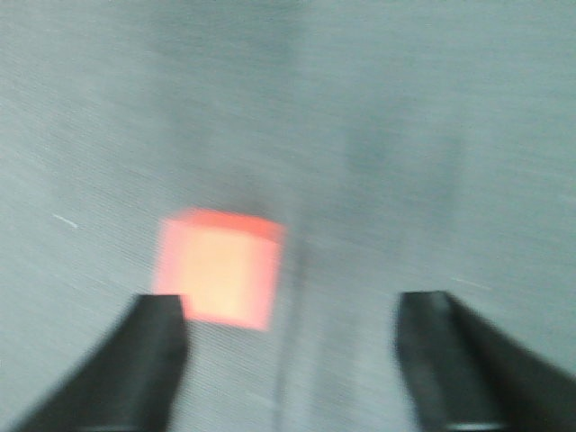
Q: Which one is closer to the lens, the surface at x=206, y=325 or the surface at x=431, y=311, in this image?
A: The surface at x=431, y=311.
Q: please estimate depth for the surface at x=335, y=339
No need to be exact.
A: Approximately 19 centimetres.
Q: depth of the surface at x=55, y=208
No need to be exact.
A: Approximately 19 centimetres.
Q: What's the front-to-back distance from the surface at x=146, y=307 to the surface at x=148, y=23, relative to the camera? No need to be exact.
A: Approximately 8 centimetres.
